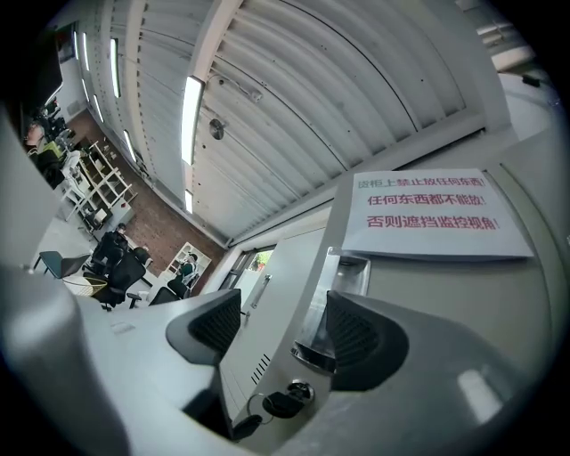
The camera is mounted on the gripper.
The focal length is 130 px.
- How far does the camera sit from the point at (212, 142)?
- Roughly 5.3 feet.
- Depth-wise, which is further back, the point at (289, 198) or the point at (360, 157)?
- That's the point at (289, 198).
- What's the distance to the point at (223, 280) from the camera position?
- Approximately 11.3 feet.
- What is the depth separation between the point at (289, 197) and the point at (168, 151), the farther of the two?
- Looks like 1.1 feet.
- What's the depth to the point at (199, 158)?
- I'd say 6.5 feet.
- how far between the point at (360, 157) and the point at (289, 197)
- About 3.4 feet apart.
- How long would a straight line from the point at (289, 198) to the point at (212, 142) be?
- That's roughly 4.5 feet.
